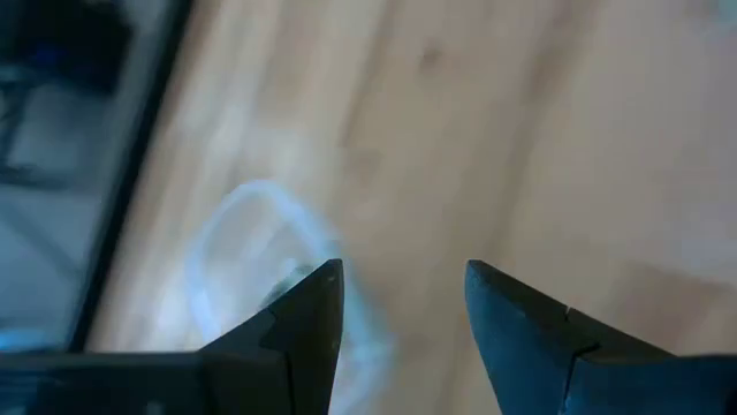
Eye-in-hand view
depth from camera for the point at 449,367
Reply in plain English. The depth is 19.1cm.
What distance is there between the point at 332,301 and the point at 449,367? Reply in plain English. The distance is about 13.1cm.
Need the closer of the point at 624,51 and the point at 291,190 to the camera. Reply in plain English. The point at 624,51 is closer to the camera.
